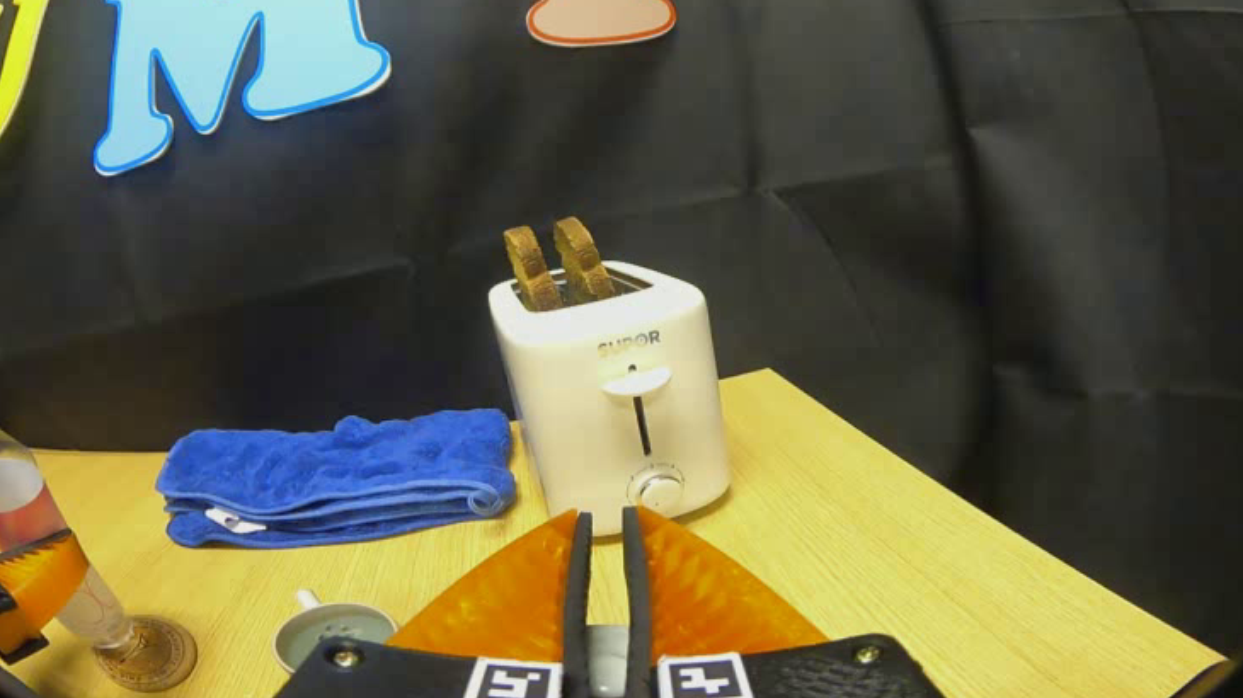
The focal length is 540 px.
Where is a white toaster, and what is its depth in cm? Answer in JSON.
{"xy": [608, 356], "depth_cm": 28.6}
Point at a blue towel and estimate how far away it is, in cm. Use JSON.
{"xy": [366, 480], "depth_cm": 36.1}
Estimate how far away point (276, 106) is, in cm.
41.8
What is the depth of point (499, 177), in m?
0.493
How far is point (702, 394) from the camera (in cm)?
30.8
